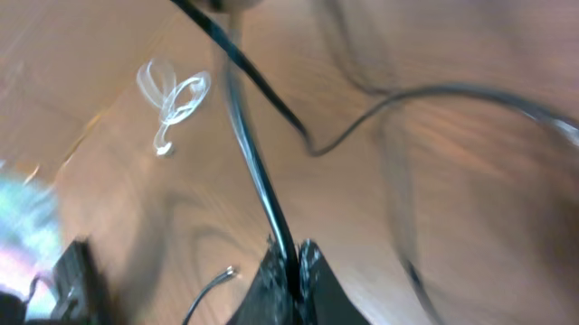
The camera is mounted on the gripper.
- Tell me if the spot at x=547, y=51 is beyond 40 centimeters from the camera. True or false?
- false
